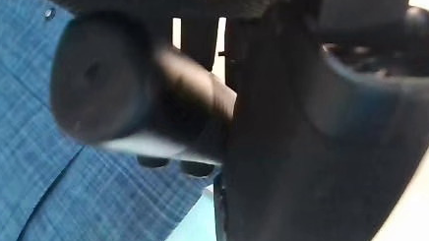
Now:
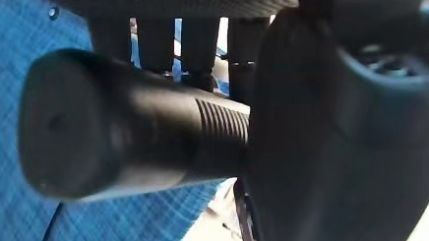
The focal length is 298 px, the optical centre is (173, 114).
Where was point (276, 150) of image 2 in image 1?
on the gripper
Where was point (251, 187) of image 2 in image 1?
on the gripper
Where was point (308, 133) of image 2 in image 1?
on the gripper
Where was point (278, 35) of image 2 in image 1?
on the gripper
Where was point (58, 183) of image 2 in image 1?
on the gripper
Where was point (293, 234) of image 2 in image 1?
on the gripper
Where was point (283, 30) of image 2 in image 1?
on the gripper
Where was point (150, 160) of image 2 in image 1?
on the gripper
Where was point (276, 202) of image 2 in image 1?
on the gripper
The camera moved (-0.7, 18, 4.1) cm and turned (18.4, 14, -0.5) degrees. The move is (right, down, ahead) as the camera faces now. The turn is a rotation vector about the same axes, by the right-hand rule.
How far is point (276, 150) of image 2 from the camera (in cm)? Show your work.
In image 1: it moves with the camera, so can't triangulate
Estimated depth ≈ 7.3 cm
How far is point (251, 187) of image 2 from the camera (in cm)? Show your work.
In image 1: it moves with the camera, so can't triangulate
Estimated depth ≈ 8.7 cm
